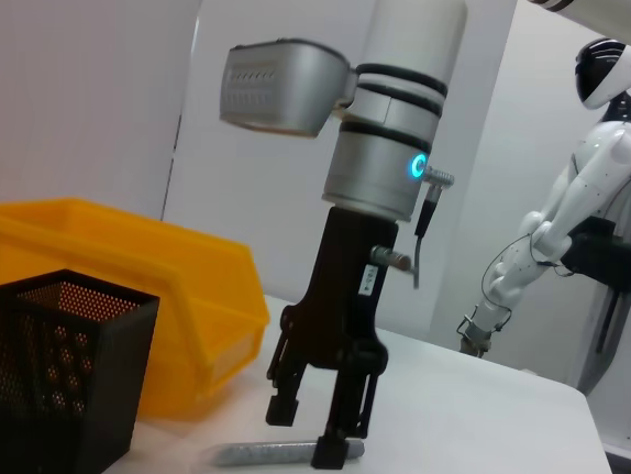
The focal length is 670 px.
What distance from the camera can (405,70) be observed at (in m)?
0.349

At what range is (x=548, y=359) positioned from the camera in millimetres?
2405

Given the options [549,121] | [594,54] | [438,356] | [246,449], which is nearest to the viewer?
[246,449]

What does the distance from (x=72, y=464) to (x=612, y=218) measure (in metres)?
1.949

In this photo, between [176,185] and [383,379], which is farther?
[176,185]

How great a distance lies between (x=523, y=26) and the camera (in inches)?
93.82

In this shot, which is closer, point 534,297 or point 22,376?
point 22,376

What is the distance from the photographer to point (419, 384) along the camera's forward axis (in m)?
0.700

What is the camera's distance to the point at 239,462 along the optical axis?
0.459 meters

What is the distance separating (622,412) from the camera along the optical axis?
200.0 centimetres

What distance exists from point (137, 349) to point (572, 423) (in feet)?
1.563

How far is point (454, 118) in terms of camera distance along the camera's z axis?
0.848 m

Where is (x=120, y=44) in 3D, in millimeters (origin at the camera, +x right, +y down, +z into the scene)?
(-217, -215, 757)

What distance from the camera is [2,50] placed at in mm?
598

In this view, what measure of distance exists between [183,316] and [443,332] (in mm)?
2219

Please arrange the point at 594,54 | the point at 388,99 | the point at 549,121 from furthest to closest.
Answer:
the point at 549,121 > the point at 594,54 > the point at 388,99

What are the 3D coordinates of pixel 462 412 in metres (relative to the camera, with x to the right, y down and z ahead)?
(0.142, 0.171, 0.650)

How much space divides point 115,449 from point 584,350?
190.5 cm

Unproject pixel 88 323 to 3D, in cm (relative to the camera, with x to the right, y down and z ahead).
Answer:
(-12.4, 4.8, 36.7)

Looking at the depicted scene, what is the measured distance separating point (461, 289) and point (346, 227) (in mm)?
2268

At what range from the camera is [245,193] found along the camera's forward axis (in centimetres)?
91.7

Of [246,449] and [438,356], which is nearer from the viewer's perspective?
[246,449]

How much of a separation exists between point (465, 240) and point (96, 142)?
76.70 inches
